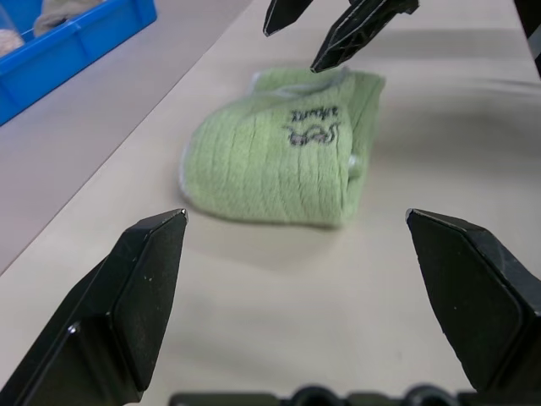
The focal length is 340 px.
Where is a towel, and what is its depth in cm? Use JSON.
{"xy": [279, 156], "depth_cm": 22.4}
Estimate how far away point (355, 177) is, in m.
0.237
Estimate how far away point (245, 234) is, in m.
0.243
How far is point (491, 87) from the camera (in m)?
0.334
